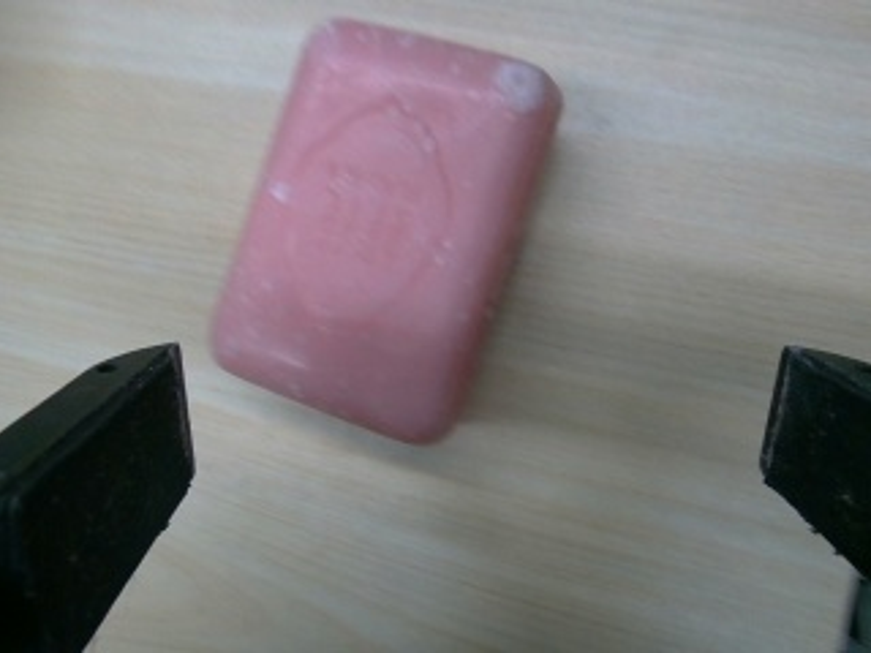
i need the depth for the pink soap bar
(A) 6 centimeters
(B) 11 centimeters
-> (B)
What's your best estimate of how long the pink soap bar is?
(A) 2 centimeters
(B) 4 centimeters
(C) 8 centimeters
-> (C)
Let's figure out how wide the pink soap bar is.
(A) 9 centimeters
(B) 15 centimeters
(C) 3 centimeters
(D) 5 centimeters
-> (D)
